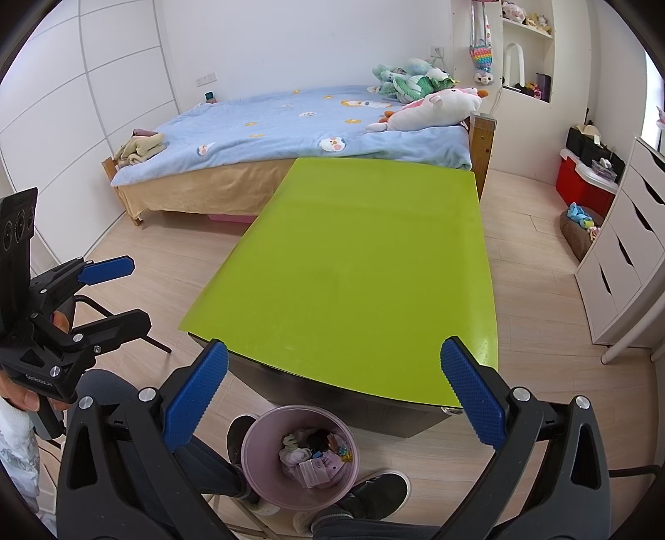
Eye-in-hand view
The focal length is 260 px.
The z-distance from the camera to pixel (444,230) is 0.43 meters.
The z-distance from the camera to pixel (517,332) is 0.65 meters.
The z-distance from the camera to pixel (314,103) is 1.23 meters.
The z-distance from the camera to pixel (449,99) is 0.56 meters.
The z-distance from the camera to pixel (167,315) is 0.86 meters.
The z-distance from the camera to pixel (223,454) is 0.51 meters.
